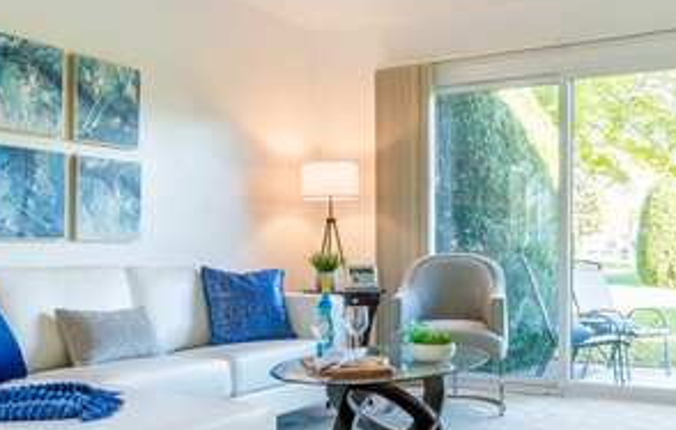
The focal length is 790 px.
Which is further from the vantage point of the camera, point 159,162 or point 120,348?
point 159,162

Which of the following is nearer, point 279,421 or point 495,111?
point 279,421

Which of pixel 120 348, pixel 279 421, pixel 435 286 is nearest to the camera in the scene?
pixel 120 348

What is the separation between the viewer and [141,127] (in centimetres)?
436

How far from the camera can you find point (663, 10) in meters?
4.64

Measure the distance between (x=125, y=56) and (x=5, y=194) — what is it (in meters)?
1.07

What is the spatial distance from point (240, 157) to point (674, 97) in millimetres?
2668

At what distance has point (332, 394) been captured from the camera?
3287mm

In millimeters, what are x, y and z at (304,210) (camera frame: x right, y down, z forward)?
(-233, -24, 5678)

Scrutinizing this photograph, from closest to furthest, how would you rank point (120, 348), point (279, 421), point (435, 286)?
point (120, 348) → point (279, 421) → point (435, 286)

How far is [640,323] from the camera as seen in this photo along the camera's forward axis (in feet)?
16.0

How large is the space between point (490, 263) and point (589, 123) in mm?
1120

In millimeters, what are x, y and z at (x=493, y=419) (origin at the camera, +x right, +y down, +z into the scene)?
(826, 1089, 4125)

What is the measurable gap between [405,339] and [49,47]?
7.12ft

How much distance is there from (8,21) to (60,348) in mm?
1512

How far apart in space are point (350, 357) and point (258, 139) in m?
2.40

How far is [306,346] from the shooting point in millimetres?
4018

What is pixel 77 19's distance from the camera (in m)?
4.05

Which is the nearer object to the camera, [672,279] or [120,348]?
[120,348]

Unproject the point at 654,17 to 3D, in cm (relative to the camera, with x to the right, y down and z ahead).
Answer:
(184, -114, 466)

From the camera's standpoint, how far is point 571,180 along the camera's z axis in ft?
16.4

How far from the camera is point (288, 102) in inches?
220

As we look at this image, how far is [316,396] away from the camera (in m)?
4.04
